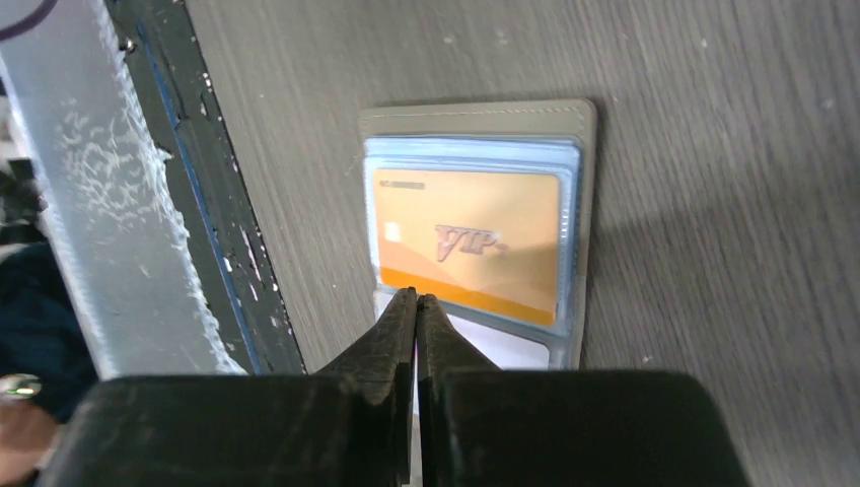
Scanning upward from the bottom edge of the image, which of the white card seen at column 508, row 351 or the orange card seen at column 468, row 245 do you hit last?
the orange card
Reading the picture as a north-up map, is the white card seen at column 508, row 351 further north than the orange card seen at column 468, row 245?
no
